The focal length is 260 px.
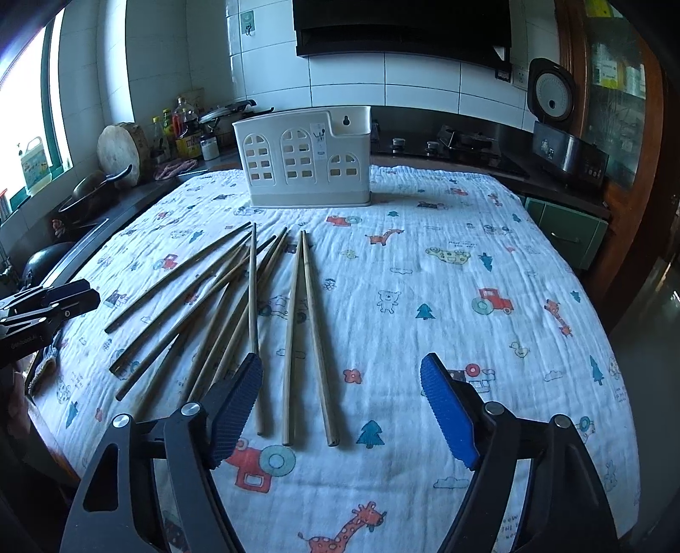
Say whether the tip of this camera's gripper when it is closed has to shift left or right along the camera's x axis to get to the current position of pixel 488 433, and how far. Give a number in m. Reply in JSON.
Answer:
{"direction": "right", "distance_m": 0.044}

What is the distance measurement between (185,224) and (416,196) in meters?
0.384

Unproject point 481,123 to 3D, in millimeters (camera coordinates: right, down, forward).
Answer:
(621, -726, 848)

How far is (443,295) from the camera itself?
0.728 ft

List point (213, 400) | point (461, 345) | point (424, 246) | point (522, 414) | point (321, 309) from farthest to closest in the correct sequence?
point (424, 246) > point (321, 309) > point (461, 345) > point (522, 414) > point (213, 400)

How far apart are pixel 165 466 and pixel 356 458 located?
0.128 metres

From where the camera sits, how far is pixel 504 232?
1.012ft

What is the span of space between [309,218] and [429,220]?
16.2cm

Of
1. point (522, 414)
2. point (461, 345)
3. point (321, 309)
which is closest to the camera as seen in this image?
point (522, 414)

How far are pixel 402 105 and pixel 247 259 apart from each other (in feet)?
3.493

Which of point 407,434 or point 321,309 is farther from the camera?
point 321,309

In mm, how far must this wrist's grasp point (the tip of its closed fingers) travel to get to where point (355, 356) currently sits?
55

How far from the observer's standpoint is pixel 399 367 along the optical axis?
0.173 m

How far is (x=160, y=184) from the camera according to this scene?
68.4 centimetres

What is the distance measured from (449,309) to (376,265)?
0.084m

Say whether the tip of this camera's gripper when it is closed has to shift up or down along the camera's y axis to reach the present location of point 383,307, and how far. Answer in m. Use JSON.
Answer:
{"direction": "up", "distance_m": 0.022}

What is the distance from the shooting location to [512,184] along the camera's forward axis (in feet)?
1.887

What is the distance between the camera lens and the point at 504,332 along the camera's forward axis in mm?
185

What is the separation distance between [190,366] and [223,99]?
1.361m

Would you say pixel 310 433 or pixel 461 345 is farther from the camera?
pixel 461 345

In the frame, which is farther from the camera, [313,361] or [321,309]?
[321,309]

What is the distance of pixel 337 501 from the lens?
0.360 feet

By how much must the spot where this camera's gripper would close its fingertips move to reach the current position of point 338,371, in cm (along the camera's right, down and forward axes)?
(-0.2, 2.0, 4.5)

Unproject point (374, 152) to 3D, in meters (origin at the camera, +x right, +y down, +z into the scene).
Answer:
(0.102, -0.393, 0.672)

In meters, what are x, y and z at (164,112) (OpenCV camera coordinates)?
(-0.743, -0.754, 0.730)

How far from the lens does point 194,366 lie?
17.2 centimetres

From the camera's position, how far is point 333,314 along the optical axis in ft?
0.700
